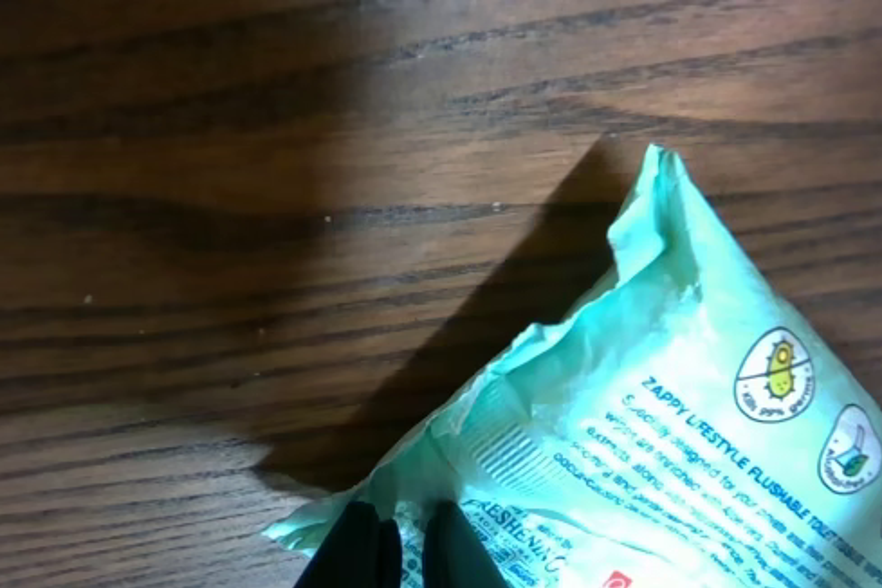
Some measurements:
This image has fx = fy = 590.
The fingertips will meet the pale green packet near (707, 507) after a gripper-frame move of 2 inches to the right, 0 inches up and 0 inches back.
